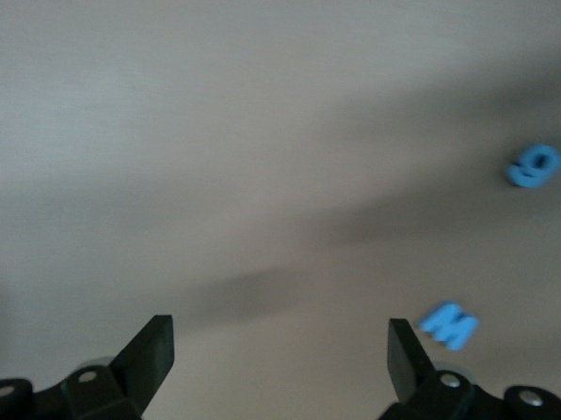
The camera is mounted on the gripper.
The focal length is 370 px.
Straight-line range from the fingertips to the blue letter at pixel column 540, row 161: 9 in.
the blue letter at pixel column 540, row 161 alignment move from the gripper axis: 7 in to the right / 3 in up.
